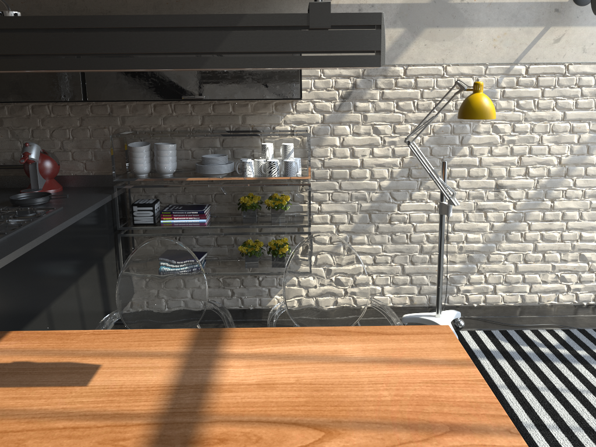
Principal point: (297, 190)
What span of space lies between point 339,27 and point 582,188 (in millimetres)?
3128

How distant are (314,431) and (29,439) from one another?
704mm

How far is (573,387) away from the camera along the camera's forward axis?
273cm

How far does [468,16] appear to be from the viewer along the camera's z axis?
3.37m

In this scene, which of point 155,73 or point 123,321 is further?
point 155,73

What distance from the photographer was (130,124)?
349 centimetres

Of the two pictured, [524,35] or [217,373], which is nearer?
[217,373]

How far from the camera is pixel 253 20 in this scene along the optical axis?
1145 millimetres

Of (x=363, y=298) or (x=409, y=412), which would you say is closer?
(x=409, y=412)

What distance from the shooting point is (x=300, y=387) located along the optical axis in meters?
1.48

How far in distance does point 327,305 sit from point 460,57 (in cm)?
206

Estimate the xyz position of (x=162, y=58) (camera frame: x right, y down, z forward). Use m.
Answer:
(-0.31, -0.30, 1.16)

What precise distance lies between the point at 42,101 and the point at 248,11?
139cm

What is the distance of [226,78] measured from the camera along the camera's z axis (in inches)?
121

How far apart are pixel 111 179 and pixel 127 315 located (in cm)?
164

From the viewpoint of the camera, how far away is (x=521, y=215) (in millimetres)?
3634

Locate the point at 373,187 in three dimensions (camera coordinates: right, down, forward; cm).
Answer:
(53, -2, 359)

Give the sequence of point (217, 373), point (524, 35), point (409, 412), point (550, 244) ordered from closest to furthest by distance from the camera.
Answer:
point (409, 412) < point (217, 373) < point (524, 35) < point (550, 244)

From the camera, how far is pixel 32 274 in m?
2.30

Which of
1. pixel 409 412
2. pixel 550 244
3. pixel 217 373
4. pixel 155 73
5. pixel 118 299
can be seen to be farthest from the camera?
pixel 550 244

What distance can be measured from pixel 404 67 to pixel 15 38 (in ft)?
8.85

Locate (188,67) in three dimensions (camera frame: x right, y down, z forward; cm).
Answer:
(-25, -28, 116)

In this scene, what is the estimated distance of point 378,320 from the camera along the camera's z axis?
140 inches
